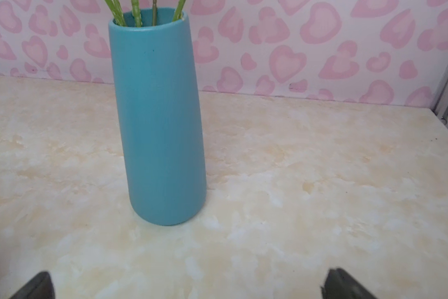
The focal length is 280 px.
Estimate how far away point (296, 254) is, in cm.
29.5
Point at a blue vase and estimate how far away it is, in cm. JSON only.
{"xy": [156, 87], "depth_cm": 24.0}
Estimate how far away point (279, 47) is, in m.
0.562
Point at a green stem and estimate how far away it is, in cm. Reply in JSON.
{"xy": [137, 18], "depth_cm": 26.5}
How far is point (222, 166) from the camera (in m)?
0.411
